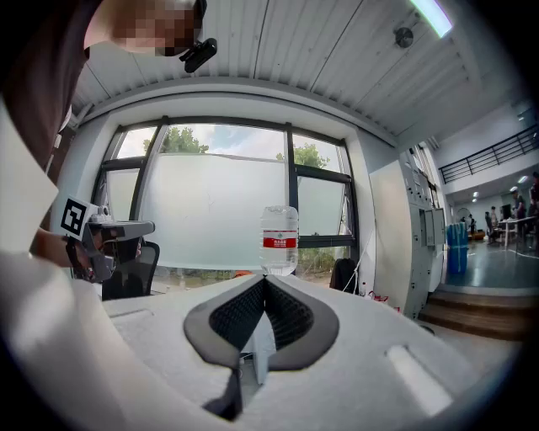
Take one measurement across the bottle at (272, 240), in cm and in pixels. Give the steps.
Physical span: about 21.9 cm
Opposite edges: (260, 240), (297, 240)
Apparent span = 297 - 260 = 37 px
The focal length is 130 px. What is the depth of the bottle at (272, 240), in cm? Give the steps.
Distance from the camera = focal length * physical span / apparent span = 130 * 21.9 / 37 = 76.9 cm
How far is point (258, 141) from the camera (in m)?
1.445
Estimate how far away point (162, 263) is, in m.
1.041
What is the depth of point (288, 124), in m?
1.459
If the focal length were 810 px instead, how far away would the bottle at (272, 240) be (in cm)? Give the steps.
Distance from the camera = focal length * physical span / apparent span = 810 * 21.9 / 37 = 479.4 cm
